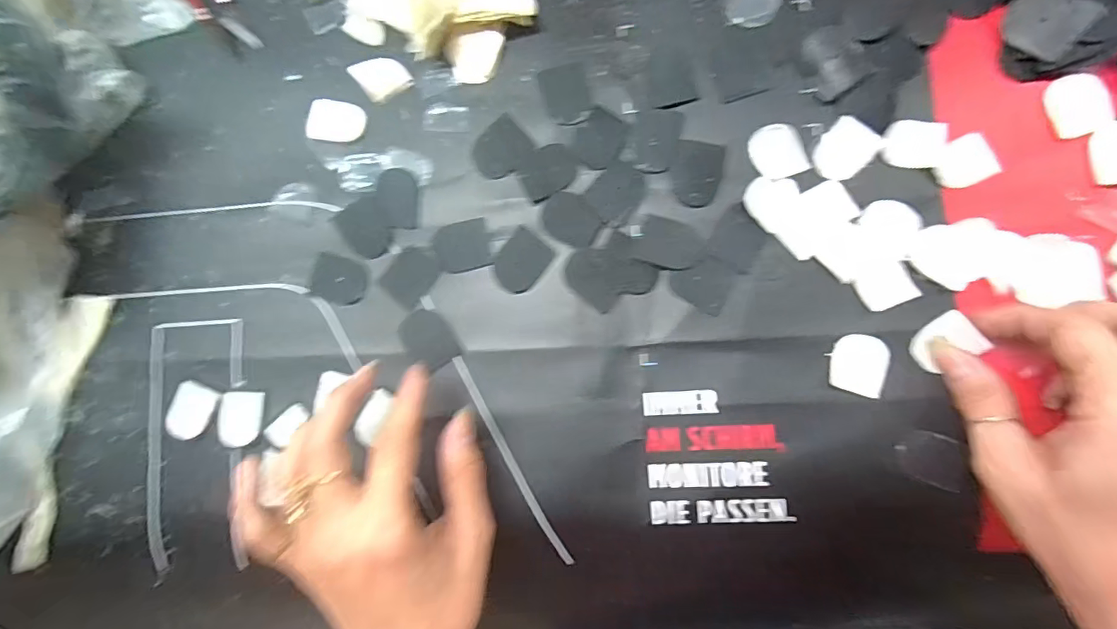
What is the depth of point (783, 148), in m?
0.263
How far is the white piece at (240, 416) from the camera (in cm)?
28.9
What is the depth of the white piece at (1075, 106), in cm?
25.1
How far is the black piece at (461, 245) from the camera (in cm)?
28.2
